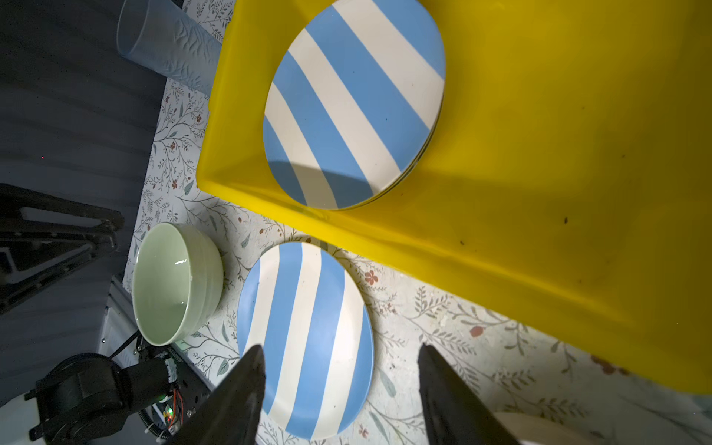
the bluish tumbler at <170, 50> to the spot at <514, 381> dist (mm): 463
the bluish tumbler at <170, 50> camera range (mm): 293
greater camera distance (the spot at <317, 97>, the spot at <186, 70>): spot at <186, 70>
